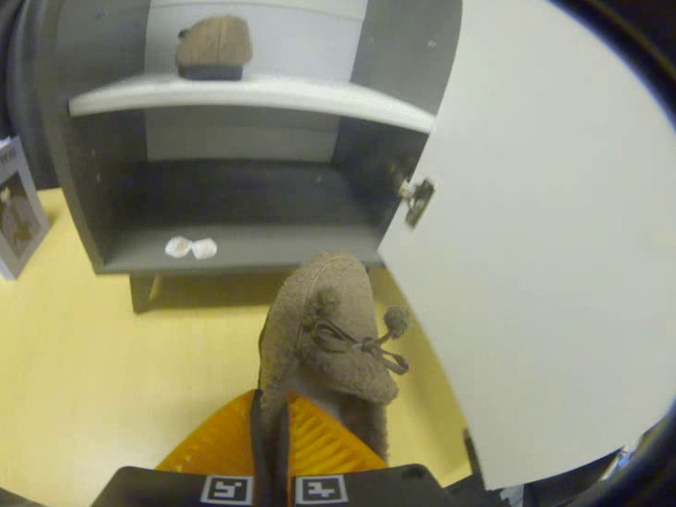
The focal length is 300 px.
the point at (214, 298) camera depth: 41 centimeters
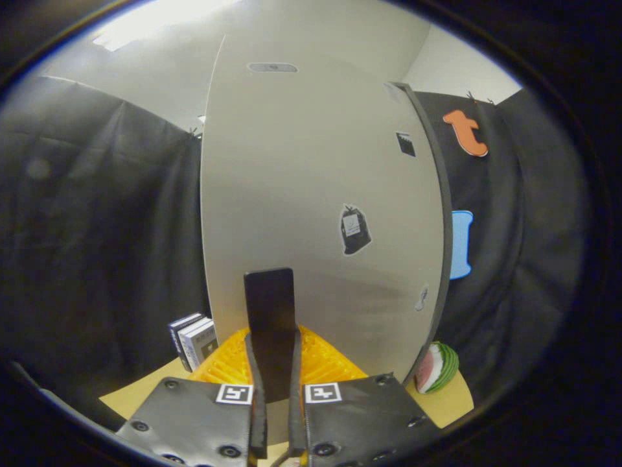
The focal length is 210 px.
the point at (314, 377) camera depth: 7 centimeters
